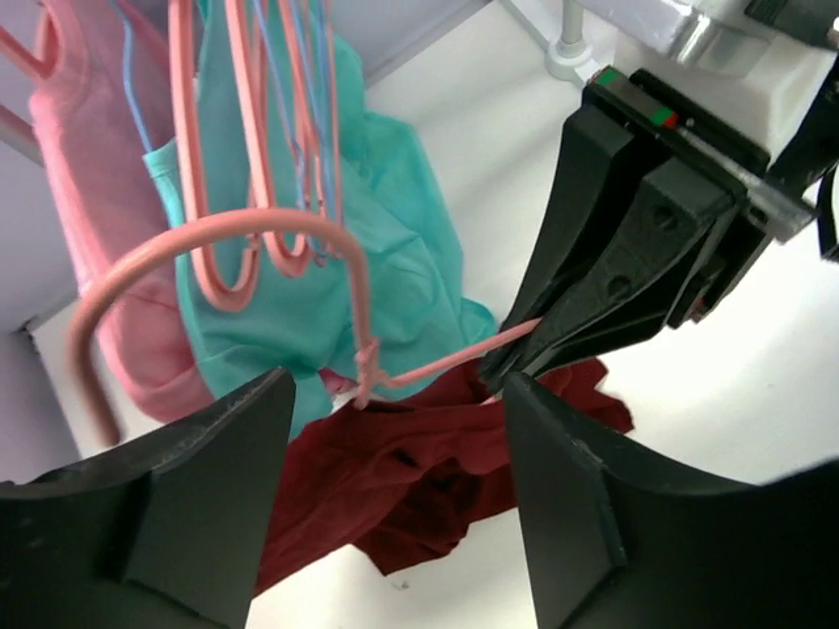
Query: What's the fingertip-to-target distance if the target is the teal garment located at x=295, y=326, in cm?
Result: 31 cm.
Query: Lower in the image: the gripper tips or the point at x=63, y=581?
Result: The point at x=63, y=581.
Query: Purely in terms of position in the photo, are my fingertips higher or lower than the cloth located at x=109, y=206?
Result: Lower.
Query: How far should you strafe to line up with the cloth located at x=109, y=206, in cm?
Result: Left 18 cm.
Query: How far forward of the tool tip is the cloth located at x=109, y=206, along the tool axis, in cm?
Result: 17 cm.
